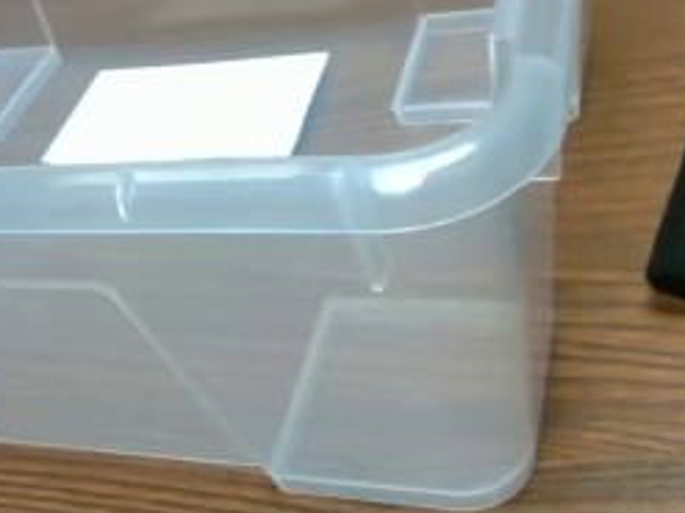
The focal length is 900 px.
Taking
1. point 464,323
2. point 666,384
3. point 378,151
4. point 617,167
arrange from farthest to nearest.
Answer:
point 378,151, point 617,167, point 666,384, point 464,323

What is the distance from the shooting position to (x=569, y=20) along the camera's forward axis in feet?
0.551

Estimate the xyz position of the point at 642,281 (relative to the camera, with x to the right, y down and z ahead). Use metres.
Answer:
(0.097, 0.008, 0.289)

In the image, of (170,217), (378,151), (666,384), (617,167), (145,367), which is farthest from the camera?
(378,151)

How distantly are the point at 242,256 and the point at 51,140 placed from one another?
0.946 ft

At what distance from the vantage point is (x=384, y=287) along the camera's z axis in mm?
168

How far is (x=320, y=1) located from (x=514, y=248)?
28.5 cm

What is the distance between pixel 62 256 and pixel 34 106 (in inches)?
11.70

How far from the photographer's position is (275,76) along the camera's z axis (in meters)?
0.417

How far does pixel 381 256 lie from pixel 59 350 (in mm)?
109

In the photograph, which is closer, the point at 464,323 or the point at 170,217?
the point at 170,217

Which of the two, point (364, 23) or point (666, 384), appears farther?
point (364, 23)

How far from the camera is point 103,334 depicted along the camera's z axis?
21.4cm

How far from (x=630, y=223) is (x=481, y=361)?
0.439 ft

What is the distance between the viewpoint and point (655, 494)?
0.238 meters

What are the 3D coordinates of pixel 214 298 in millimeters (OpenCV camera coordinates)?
(-26, 9, 188)

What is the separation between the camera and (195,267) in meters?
0.179

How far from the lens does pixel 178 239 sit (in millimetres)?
172

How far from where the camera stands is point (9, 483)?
0.969 ft

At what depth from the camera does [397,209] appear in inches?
5.74

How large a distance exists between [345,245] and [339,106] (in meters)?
0.239

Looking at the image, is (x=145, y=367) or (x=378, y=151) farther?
(x=378, y=151)

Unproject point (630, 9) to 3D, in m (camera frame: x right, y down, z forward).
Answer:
(0.128, -0.109, 0.398)
